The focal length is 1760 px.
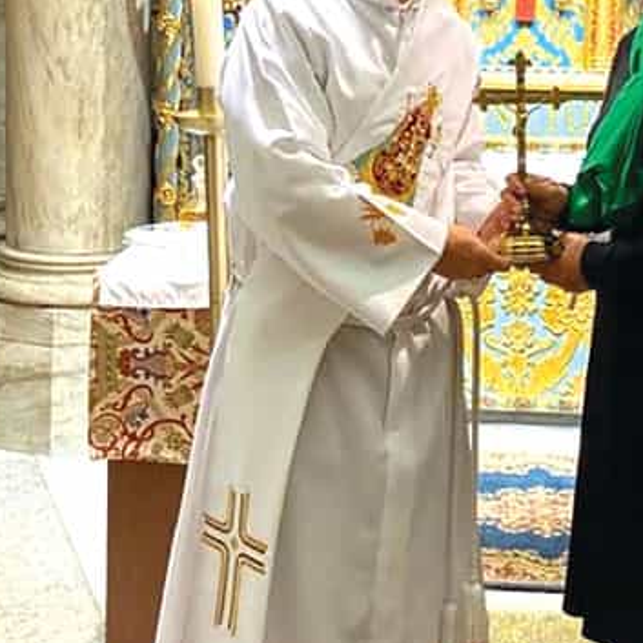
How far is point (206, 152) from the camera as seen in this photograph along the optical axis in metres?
3.35

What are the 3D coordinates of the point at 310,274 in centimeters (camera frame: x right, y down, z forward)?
(-2, -7, 263)

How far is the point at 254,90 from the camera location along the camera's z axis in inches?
104

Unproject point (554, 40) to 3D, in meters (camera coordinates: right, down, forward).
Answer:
(0.77, -0.92, 5.77)

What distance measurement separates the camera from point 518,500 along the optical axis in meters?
5.06

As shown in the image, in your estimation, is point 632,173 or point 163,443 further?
point 163,443

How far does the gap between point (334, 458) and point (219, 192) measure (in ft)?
2.50

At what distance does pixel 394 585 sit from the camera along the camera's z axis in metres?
2.79

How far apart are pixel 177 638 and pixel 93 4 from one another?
10.5 ft

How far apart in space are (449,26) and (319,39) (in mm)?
247

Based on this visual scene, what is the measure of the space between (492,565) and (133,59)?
87.2 inches

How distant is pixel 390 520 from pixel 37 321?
3150 mm

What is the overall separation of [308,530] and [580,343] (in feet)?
10.4

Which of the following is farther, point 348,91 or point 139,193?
point 139,193

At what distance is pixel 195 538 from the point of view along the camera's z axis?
113 inches

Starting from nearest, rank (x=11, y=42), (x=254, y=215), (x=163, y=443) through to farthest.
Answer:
(x=254, y=215), (x=163, y=443), (x=11, y=42)

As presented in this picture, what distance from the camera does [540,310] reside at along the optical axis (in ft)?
19.1

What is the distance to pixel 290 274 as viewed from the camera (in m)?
2.75

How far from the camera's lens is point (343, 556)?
2776mm

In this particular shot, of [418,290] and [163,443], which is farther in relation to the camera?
[163,443]

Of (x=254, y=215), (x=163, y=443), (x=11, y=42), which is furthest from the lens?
(x=11, y=42)

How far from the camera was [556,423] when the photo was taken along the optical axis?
19.4 ft

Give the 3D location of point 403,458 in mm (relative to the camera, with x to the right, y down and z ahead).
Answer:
(130, 217, 2783)
